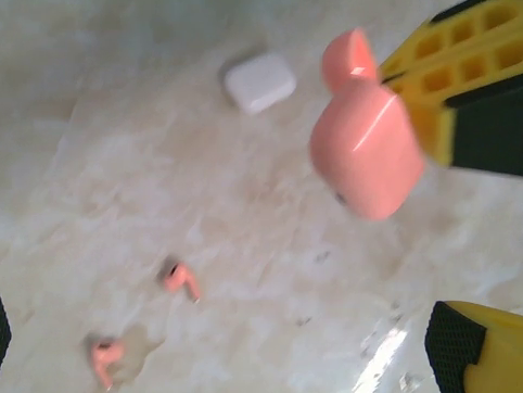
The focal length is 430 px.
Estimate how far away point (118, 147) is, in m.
0.345
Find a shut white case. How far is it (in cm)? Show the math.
Position in the image: (259, 81)
Opposite edges: (231, 97), (290, 67)
Apparent size = sqrt((290 - 231)**2 + (97 - 67)**2) = 66 px
Actual size ~ 5.9 cm
Distance from the camera = focal length * actual size / apparent size = 430 * 5.9 / 66 = 38.4 cm
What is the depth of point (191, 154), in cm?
35.3
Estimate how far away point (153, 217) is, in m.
0.333
